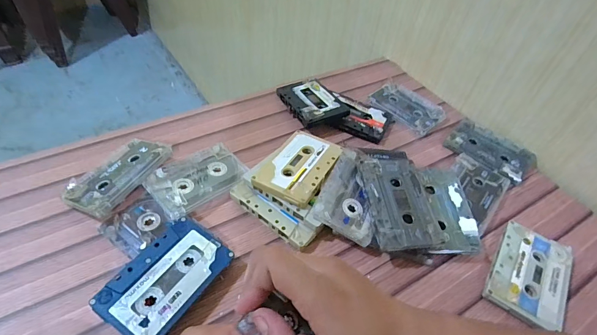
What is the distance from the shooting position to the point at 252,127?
453 mm

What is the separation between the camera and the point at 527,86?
0.421 metres

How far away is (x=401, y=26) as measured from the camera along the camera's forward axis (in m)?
0.543

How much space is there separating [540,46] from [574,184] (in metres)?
0.167

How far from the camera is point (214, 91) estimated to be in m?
1.501

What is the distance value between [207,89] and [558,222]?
4.882ft

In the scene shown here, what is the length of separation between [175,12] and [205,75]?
35.1 cm

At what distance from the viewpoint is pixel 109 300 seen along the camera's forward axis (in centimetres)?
26.8

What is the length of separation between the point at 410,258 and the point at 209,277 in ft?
0.620

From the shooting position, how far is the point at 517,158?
43.4 cm

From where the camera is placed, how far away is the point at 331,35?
0.704 m

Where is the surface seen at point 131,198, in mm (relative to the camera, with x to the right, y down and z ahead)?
(-174, 33, 357)

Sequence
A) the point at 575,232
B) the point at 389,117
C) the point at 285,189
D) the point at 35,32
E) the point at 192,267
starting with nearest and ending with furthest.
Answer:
the point at 192,267
the point at 285,189
the point at 575,232
the point at 389,117
the point at 35,32

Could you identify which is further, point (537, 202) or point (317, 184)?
point (537, 202)

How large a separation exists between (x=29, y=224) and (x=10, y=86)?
5.884ft

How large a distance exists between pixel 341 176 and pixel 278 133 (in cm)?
12.2

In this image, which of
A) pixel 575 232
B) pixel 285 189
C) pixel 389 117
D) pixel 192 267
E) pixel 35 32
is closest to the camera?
pixel 192 267

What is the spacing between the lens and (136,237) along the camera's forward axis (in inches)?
12.53

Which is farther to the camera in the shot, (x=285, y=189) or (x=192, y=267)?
(x=285, y=189)

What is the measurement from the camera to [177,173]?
368mm

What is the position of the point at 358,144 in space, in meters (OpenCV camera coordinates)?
(0.076, -0.029, 0.440)

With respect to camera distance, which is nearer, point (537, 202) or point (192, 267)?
point (192, 267)

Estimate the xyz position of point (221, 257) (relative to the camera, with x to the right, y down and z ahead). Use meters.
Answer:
(-0.068, 0.080, 0.306)
